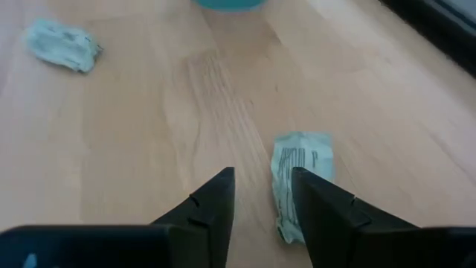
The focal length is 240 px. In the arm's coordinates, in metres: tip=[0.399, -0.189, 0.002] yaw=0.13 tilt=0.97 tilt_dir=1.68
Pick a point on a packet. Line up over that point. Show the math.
Packet: at (290, 157)
Spot straight below the gripper: (260, 187)
Gap right in the picture ≈ 0.016 m
Gap up in the picture ≈ 0.015 m
Picture right, in the arm's axes = (cos(yaw), sin(yaw)) = (cos(0.13), sin(0.13)) = (0.992, 0.130)
Picture up, in the arm's axes = (-sin(yaw), cos(yaw)) = (-0.130, 0.992)
Move = gap right × picture right + gap up × picture up = 0.016 × (0.992, 0.130) + 0.015 × (-0.130, 0.992) = (0.014, 0.017) m
Goal = tip + move = (0.399, -0.189) + (0.014, 0.017) = (0.413, -0.172) m
Distance to move = √(0.014² + 0.017²) = 0.022 m
Lined up before moving (within 0.02 m)? 0.022 ≥ 0.02, so no
